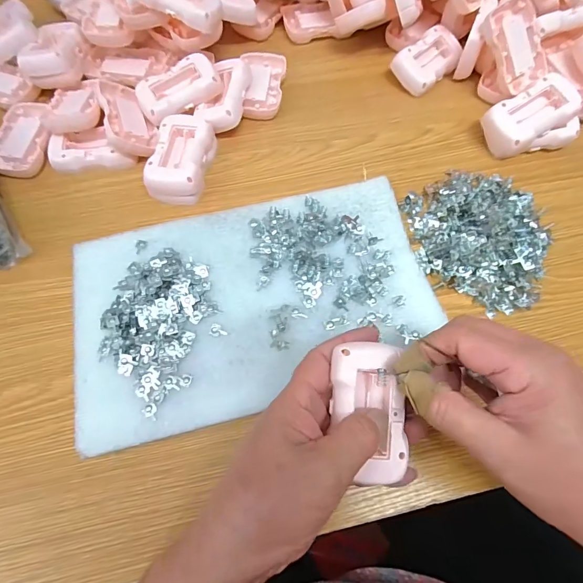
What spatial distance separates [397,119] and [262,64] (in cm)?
17.0

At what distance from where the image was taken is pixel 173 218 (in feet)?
1.173

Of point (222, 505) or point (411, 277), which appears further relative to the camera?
point (411, 277)

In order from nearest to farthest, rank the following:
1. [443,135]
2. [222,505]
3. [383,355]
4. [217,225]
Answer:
[222,505] → [383,355] → [217,225] → [443,135]

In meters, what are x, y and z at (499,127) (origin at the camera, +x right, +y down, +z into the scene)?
(0.210, -0.165, 0.373)

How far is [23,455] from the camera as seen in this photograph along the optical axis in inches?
11.25

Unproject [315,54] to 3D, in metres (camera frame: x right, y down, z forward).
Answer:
(0.029, -0.289, 0.453)

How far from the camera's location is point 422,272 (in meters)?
0.332

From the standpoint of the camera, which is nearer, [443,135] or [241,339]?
[241,339]

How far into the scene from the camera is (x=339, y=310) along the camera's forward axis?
316mm

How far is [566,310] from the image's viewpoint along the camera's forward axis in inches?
13.08

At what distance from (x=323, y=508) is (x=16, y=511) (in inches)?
9.48

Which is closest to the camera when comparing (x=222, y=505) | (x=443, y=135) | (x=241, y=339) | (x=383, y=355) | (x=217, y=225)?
(x=222, y=505)

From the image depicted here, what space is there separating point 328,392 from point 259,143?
11.07 inches

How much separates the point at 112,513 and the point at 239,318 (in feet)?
0.553

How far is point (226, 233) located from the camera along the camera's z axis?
347mm

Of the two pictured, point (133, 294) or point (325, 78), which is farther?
point (325, 78)

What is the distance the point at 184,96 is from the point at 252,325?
0.255m

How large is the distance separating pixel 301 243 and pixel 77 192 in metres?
0.236

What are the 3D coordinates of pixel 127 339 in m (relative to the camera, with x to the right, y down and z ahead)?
(-0.134, 0.039, 0.302)

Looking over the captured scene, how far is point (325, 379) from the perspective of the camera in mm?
240

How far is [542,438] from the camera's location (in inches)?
7.03

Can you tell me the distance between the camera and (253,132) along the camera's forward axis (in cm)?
40.5
